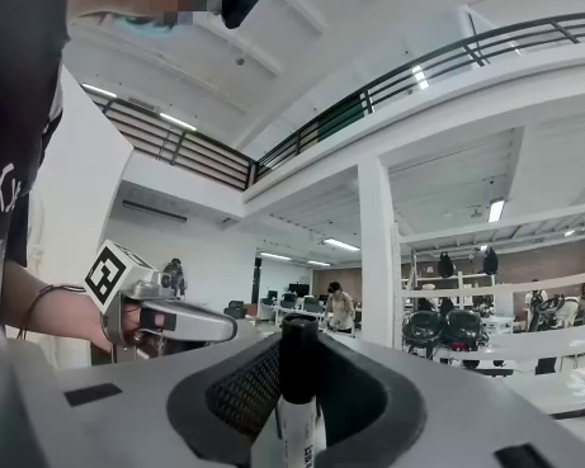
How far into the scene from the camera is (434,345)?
1.050 meters

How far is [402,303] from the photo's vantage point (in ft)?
4.319

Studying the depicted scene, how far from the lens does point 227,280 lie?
13.972ft

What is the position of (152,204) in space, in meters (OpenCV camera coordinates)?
(-2.834, -0.613, 3.431)

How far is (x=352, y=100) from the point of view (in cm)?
228.8

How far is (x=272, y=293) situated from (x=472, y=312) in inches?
172.38

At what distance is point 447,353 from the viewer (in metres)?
0.953

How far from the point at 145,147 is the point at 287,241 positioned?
3.746 meters

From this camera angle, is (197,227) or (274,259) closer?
(197,227)

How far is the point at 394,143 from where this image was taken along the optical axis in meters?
1.553

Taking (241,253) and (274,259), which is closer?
(241,253)

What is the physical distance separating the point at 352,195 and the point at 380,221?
1.444 meters

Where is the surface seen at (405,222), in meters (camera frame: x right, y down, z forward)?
(2.211, -0.241, 3.421)

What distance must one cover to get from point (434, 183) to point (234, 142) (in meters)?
5.037

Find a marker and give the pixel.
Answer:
(297,454)

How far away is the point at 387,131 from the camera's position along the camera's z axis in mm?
1625

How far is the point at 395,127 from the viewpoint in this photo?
1567 millimetres

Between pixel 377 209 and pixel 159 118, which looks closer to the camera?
pixel 377 209
